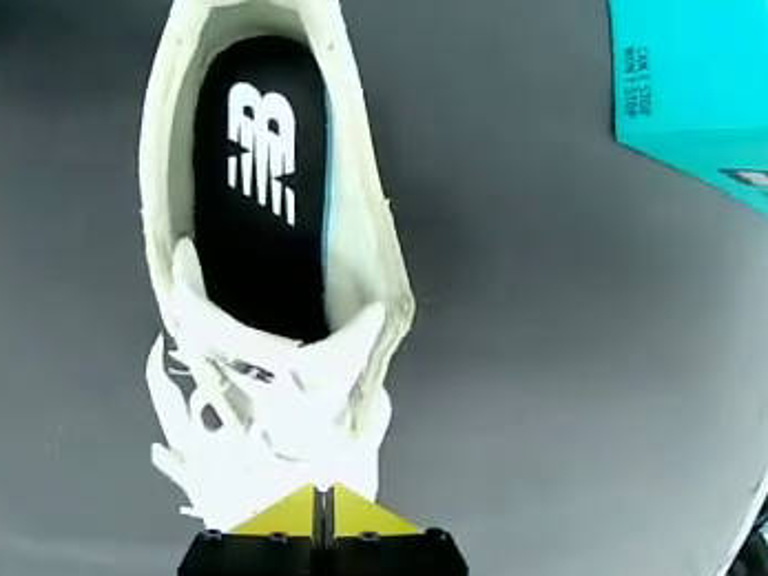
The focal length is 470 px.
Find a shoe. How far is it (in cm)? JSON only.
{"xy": [279, 280], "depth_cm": 19.8}
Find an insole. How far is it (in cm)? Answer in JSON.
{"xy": [260, 114], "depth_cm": 17.5}
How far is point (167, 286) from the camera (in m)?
0.142
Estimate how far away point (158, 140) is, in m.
0.135
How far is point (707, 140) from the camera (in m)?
0.198
